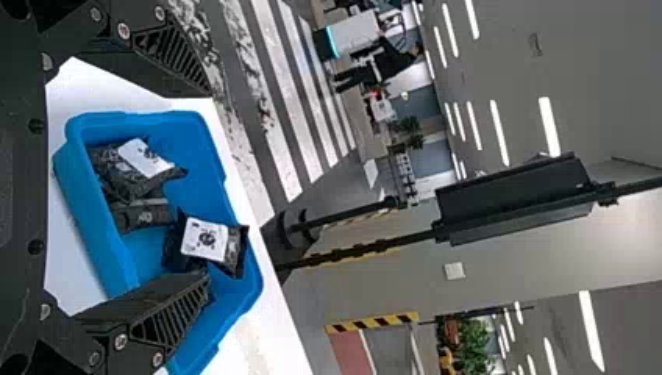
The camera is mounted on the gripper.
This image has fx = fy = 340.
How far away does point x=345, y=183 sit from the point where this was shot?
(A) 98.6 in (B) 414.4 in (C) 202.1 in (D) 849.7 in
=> C
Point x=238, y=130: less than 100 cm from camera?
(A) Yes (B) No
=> B
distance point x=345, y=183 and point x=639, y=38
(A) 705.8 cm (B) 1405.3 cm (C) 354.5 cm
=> C
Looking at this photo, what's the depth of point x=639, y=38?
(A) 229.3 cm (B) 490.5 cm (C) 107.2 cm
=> A
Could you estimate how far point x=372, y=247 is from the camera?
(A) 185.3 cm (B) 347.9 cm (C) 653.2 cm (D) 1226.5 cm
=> A
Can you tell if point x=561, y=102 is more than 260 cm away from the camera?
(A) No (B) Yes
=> B
